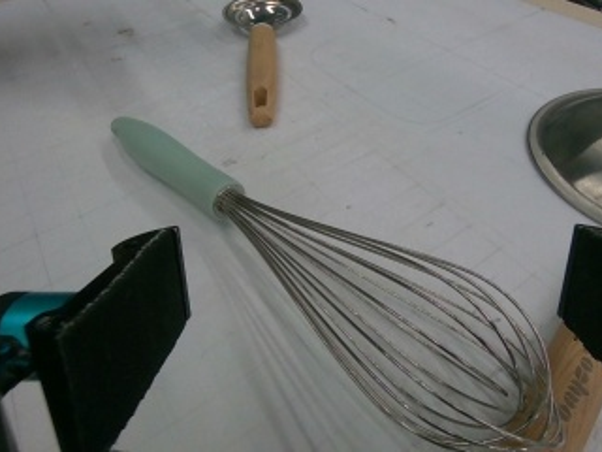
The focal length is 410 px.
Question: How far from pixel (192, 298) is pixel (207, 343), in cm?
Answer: Around 2.5 cm

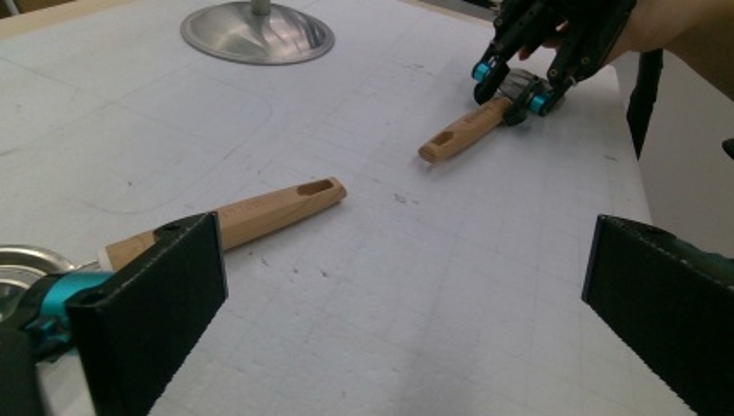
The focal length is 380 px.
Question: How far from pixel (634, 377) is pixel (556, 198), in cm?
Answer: Around 12.3 cm

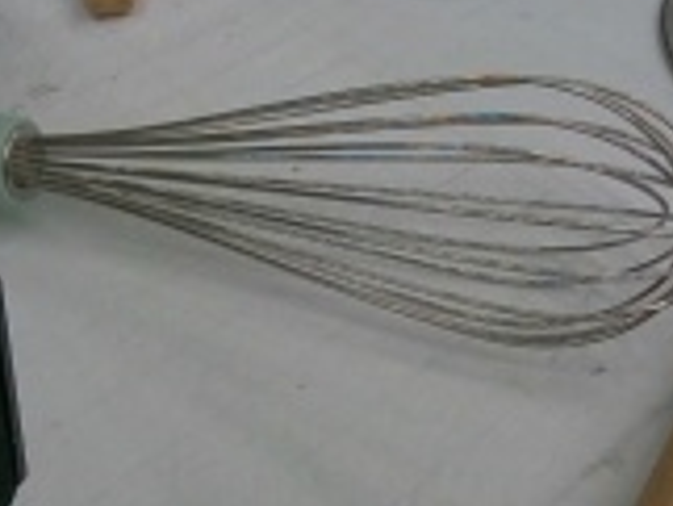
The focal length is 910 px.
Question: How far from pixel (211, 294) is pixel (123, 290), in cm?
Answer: Around 2.1 cm

